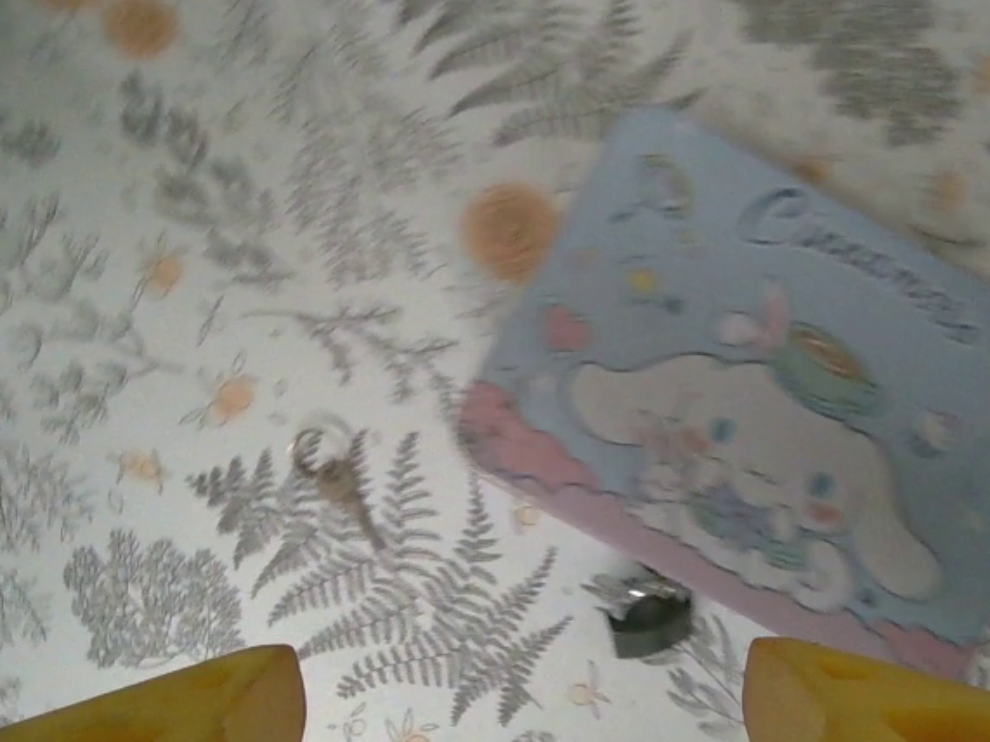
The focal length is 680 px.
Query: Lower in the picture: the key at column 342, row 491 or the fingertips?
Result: The fingertips
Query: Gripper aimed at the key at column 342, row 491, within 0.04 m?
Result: No
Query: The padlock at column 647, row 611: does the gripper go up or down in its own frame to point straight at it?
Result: down
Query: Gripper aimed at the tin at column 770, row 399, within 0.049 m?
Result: No
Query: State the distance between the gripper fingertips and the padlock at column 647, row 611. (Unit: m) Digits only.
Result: 0.180
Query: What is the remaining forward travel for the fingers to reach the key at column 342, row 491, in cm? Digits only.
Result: 16.1
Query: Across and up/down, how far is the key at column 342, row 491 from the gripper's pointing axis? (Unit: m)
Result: 0.069 left, then 0.069 down
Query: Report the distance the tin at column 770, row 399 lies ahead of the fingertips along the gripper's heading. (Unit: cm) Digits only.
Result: 11.8
